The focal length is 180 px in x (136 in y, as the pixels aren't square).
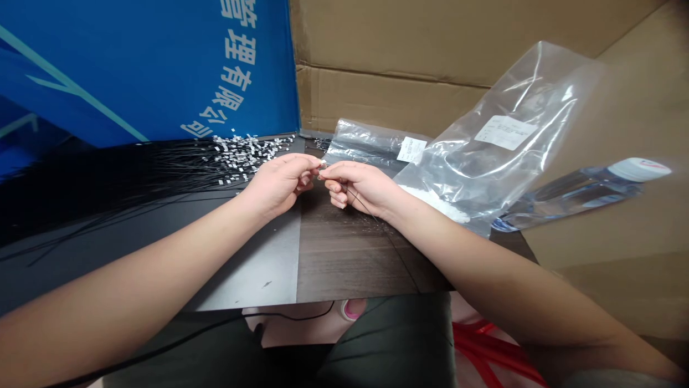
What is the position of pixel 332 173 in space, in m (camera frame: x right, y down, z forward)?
(-0.017, -0.037, 0.240)

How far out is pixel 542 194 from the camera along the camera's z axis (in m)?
0.26

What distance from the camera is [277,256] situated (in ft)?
0.80

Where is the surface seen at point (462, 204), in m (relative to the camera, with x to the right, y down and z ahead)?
(0.224, 0.027, 0.346)

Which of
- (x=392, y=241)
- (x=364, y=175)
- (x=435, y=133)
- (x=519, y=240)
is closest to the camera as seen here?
(x=364, y=175)

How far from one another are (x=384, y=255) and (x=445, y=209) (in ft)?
0.54

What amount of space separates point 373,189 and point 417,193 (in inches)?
6.31

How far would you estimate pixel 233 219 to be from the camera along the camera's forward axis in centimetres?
19.4

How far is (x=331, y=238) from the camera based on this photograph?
0.27 m

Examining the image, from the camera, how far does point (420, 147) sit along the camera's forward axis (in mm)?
396

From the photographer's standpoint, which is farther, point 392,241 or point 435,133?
point 435,133

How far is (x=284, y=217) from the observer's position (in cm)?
29.0

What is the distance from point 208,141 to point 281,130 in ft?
0.54

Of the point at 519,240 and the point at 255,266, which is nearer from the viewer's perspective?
the point at 255,266

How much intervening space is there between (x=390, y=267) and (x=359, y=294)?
6.3 centimetres

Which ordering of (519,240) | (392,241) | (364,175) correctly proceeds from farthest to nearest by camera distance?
(519,240) > (392,241) > (364,175)

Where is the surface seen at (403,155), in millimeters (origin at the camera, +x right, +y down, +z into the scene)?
(127, -110, 389)

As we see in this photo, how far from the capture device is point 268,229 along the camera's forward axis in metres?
0.27

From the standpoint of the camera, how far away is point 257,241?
255 millimetres

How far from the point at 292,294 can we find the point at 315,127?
428mm

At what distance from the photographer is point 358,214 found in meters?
0.31

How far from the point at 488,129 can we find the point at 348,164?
0.24 m
